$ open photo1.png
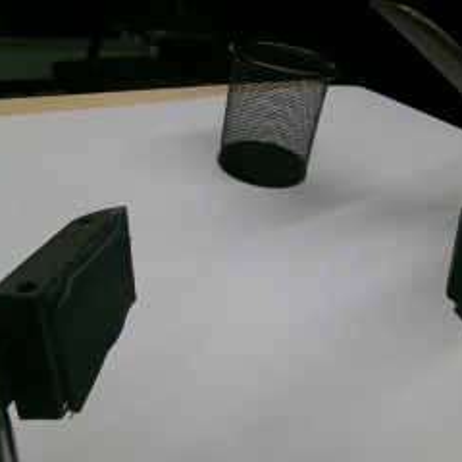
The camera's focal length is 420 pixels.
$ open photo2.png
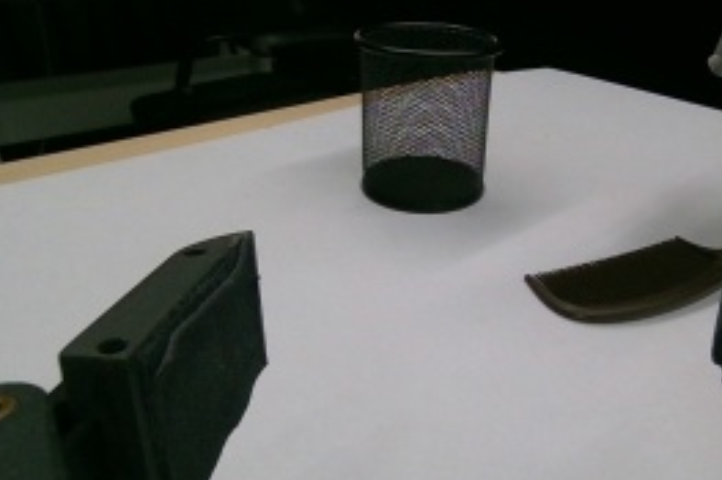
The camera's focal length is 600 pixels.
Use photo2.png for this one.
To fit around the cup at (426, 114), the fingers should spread 7.5 cm.
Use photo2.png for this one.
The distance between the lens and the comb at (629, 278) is 31.4 cm.
